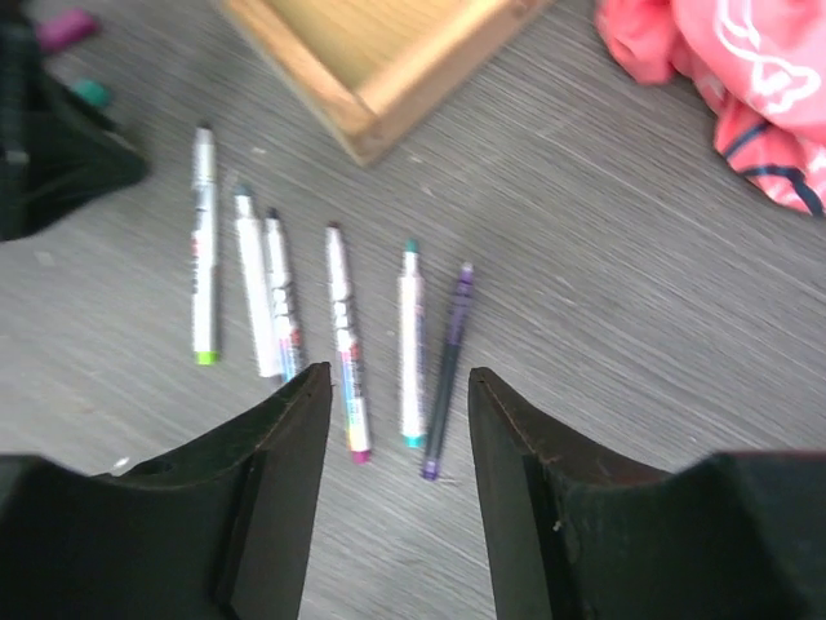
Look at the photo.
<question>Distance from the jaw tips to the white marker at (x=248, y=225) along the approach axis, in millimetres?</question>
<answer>132 mm</answer>
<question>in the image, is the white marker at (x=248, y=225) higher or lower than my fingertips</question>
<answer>higher</answer>
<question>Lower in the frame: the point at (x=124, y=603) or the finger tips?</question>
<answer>the point at (x=124, y=603)</answer>
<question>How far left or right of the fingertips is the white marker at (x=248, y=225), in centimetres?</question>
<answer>left: 8.3 cm</answer>
